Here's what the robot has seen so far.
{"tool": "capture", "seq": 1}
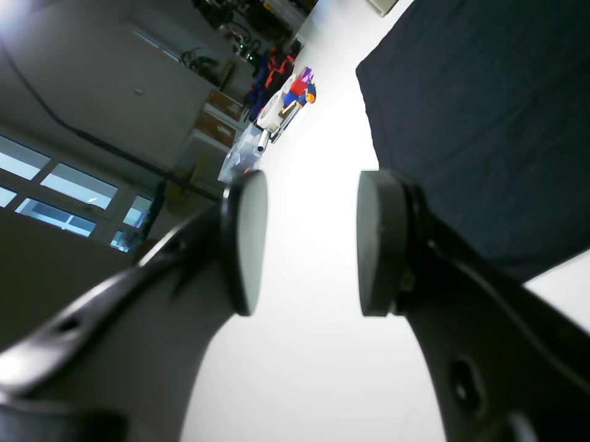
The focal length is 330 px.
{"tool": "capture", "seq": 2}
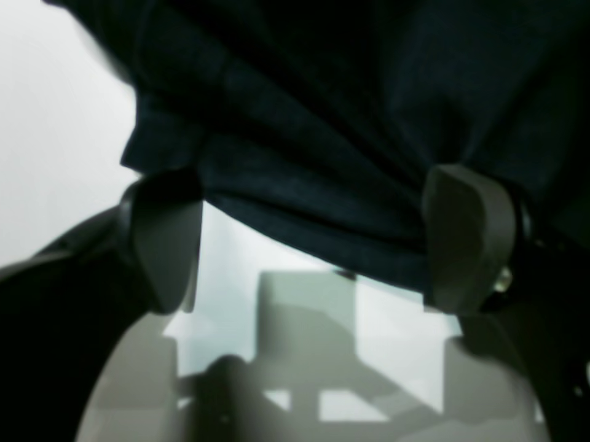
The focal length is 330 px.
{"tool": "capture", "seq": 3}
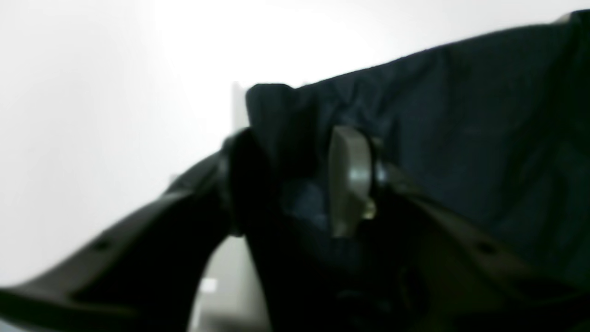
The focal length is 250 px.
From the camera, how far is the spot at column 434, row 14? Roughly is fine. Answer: 151 millimetres.
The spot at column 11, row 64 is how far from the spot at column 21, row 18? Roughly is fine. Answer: ~27 millimetres
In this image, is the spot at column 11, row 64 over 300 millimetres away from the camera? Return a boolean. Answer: False
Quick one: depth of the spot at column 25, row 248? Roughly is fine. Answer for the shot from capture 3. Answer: Estimated at 151 millimetres.
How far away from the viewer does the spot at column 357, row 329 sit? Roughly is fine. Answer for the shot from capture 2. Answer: I'd estimate 118 millimetres.
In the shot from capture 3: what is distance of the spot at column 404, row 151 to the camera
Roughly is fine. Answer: Approximately 134 millimetres.
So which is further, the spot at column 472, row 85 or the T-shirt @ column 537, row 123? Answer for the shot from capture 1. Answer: the spot at column 472, row 85
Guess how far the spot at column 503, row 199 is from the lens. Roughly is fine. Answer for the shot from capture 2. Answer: Its depth is about 61 millimetres.
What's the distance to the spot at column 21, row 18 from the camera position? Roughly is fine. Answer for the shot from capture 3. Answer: The spot at column 21, row 18 sits about 141 millimetres away.
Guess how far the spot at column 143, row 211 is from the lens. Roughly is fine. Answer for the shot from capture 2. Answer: The depth is 72 millimetres.
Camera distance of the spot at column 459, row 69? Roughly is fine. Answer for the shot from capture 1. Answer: Roughly 322 millimetres from the viewpoint.
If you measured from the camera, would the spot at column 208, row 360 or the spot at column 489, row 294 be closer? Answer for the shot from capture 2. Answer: The spot at column 489, row 294, it seems.
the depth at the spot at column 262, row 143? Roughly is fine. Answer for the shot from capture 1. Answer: I'd estimate 972 millimetres.
